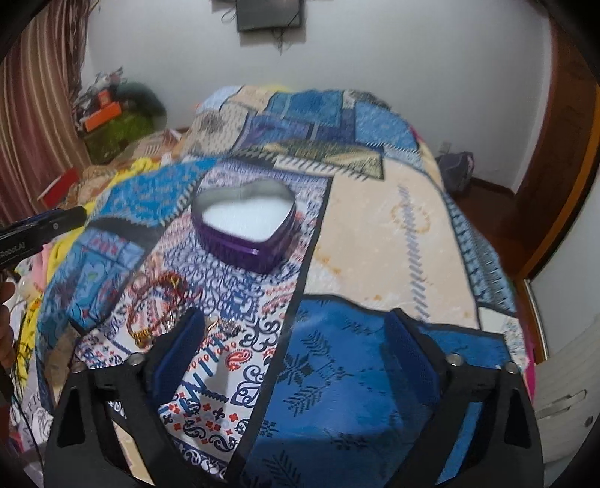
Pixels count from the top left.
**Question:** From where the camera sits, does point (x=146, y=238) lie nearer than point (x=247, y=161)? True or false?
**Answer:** True

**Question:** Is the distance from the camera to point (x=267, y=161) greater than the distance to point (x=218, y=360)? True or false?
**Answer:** True

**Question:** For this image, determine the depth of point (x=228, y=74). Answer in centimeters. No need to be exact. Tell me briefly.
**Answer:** Its depth is about 119 cm.

